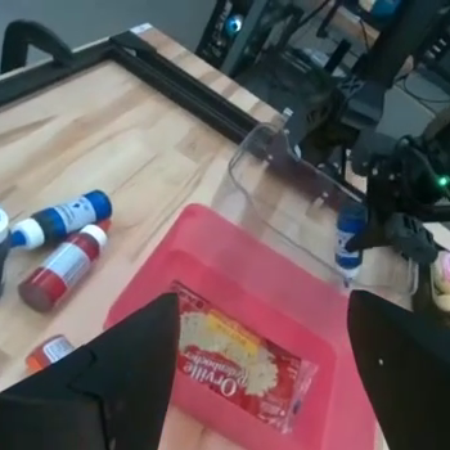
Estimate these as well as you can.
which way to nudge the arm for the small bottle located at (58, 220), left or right Left
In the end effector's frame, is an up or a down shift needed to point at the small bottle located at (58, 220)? Down
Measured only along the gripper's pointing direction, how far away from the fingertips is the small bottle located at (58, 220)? 28.8 centimetres
